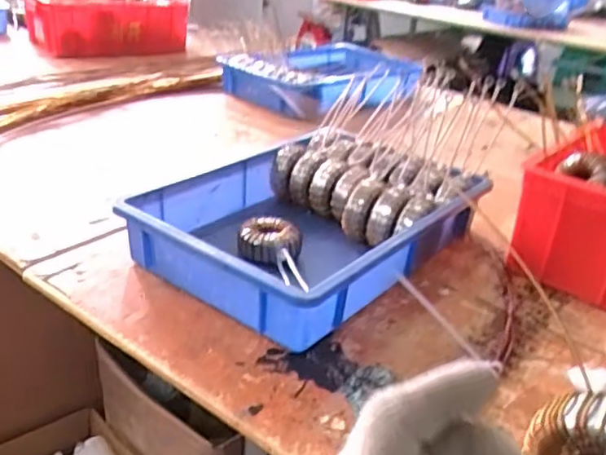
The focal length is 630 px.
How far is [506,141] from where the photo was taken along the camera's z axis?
117.2 cm

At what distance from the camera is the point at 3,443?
1.027 metres

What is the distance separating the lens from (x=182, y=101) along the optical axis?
4.387 ft

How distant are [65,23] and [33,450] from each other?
42.01 inches

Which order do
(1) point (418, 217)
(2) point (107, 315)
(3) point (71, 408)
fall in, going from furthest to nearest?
(3) point (71, 408)
(1) point (418, 217)
(2) point (107, 315)

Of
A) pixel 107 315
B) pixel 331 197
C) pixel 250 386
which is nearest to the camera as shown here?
pixel 250 386

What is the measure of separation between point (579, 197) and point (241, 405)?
1.428 feet

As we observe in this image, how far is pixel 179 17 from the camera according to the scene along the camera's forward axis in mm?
1620

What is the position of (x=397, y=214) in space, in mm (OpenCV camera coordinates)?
(114, -16, 761)

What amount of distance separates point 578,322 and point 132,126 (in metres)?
0.828

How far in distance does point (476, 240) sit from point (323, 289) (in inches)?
13.49

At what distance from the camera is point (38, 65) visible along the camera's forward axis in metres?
1.675

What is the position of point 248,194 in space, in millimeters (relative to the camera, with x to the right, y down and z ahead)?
(-77, -46, 873)

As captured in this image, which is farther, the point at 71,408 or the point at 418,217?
the point at 71,408

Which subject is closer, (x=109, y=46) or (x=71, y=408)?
(x=71, y=408)

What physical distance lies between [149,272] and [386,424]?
0.510 metres

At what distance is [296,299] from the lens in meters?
0.571

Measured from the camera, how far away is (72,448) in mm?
1092

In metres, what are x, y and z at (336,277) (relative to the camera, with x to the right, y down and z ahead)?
(0.032, 0.048, 0.598)

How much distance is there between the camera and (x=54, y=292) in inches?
27.24

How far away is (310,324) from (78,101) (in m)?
0.840

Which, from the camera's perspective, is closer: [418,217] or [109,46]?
[418,217]

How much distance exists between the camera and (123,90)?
128.0 cm
